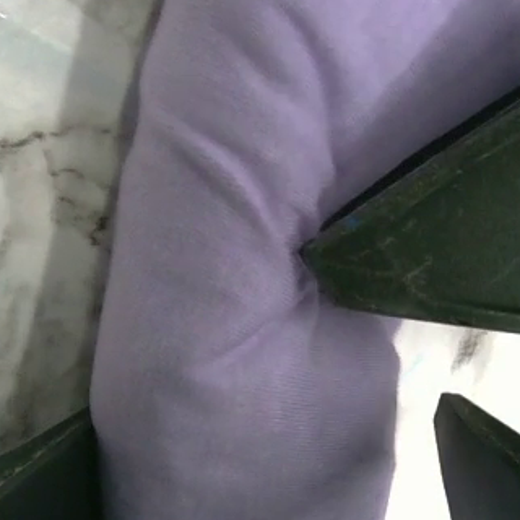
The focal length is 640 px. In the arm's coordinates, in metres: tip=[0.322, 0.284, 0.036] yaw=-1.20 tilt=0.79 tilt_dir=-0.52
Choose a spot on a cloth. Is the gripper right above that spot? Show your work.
Cloth: at (314, 52)
Where the gripper would land: (275, 407)
Offset right in the picture ≈ -0.003 m
Offset up in the picture ≈ 0.076 m
Picture right, in the arm's axes = (cos(yaw), sin(yaw)) = (cos(-1.20), sin(-1.20)) = (0.362, -0.932)
Picture up, in the arm's axes = (-sin(yaw), cos(yaw)) = (0.932, 0.362)
Move = offset right × picture right + offset up × picture up = -0.003 × (0.362, -0.932) + 0.076 × (0.932, 0.362) = (0.070, 0.030) m
New position = tip + move = (0.322, 0.284) + (0.070, 0.030) = (0.392, 0.314) m
Distance to move = √(0.070² + 0.030²) = 0.076 m
Lined up (within 0.02 m)? 0.076 ≥ 0.02, so no
